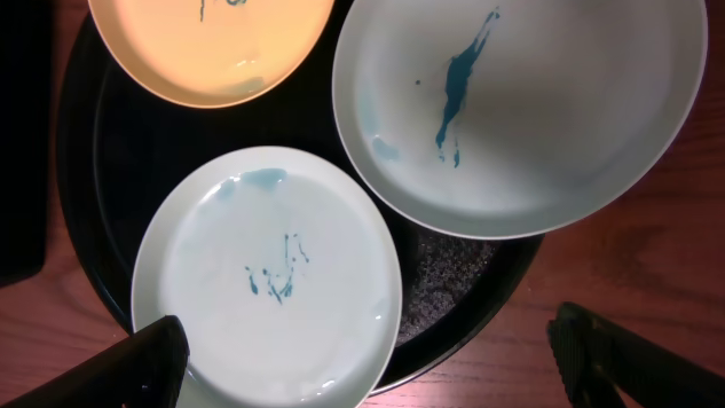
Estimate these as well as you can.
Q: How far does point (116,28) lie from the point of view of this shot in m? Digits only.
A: 0.260
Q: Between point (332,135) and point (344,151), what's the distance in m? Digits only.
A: 0.014
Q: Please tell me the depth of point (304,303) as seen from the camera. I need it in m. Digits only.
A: 0.243
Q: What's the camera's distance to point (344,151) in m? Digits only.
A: 0.250
